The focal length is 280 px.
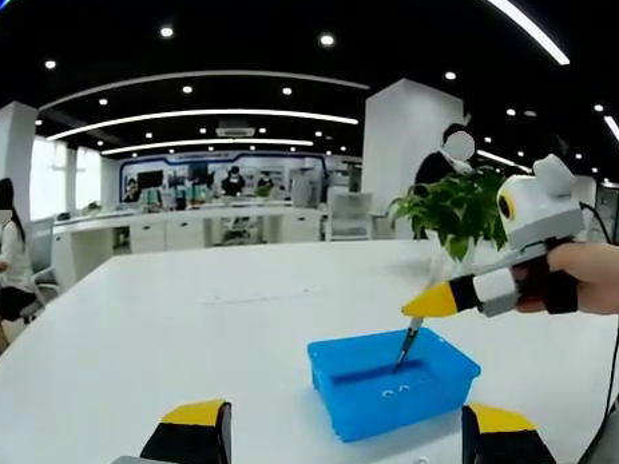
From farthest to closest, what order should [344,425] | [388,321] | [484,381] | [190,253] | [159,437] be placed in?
[190,253]
[388,321]
[484,381]
[344,425]
[159,437]

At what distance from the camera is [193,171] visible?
203.00 inches

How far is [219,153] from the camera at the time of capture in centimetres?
517.3

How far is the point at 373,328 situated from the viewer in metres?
0.45

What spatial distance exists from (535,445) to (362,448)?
0.21m

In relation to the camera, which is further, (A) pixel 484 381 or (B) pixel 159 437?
(A) pixel 484 381

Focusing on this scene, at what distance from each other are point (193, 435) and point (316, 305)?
491 millimetres

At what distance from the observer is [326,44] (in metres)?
2.73

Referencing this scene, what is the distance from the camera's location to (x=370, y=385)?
0.29 meters

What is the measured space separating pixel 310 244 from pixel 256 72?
10.699ft

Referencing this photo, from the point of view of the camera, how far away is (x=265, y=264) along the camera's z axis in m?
0.86

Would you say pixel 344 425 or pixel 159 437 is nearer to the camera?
pixel 159 437

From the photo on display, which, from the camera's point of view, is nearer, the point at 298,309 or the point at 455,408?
the point at 455,408

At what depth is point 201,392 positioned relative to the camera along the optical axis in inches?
10.93

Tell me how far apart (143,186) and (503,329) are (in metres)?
5.96

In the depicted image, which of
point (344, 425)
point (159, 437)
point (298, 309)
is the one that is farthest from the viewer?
point (298, 309)

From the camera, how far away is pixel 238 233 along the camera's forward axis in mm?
4590

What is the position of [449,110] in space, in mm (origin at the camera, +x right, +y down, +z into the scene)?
(1714, -1629, 3056)

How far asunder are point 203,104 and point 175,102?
0.52 metres

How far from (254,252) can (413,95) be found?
2.96 meters

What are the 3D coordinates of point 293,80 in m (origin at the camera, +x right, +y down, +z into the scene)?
(-0.308, -2.283, 3.818)

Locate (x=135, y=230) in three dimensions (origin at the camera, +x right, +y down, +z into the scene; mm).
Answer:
(-1711, -70, 2391)

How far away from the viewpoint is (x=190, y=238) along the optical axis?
2534mm
